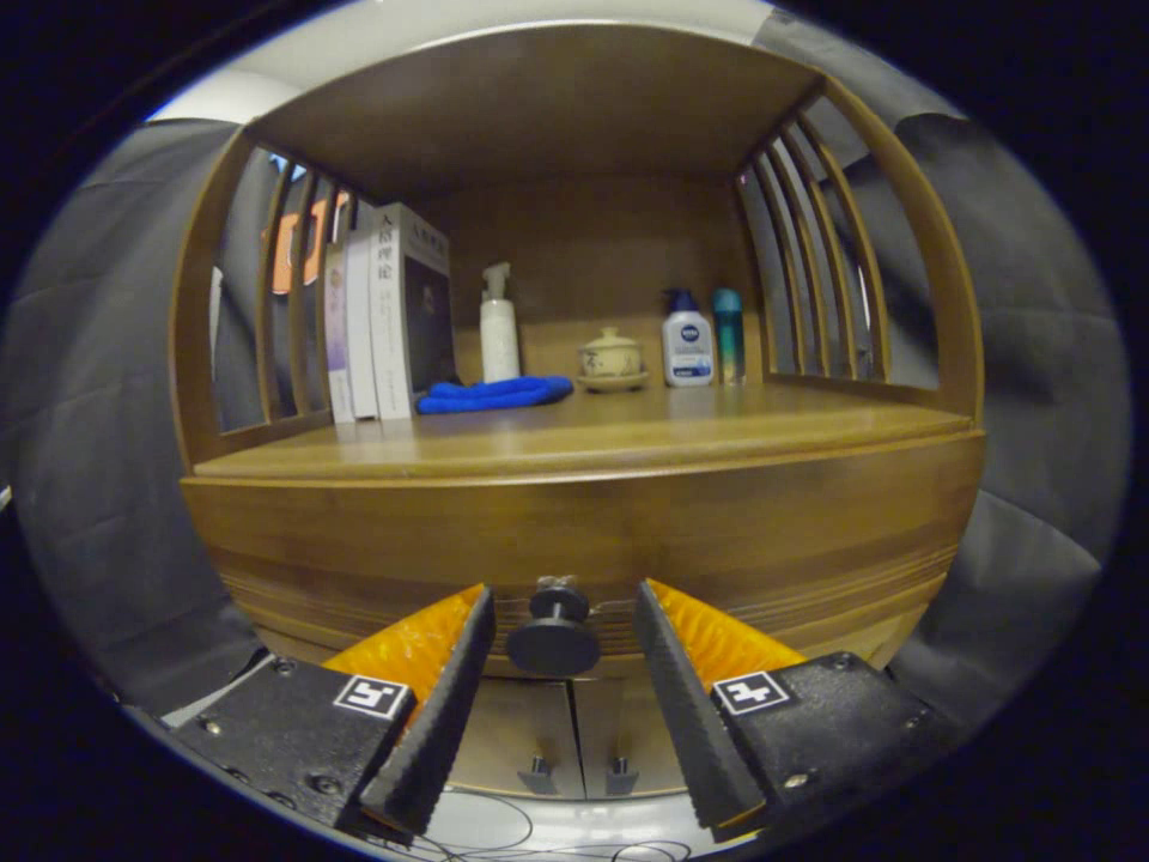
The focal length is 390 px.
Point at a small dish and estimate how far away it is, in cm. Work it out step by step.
Location: (621, 381)
Opposite edges: (583, 385), (646, 380)
Apparent size = sqrt((646 - 583)^2 + (385 - 380)^2) = 63 px
True size: about 7.2 cm
Depth = focal length * true size / apparent size = 390 * 7.2 / 63 = 44.6 cm
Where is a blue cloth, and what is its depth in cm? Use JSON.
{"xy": [526, 390], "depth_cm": 37.0}
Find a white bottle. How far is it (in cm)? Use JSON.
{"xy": [499, 331], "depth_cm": 45.2}
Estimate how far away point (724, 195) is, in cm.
42.9
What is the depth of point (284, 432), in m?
0.294
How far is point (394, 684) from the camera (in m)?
0.066
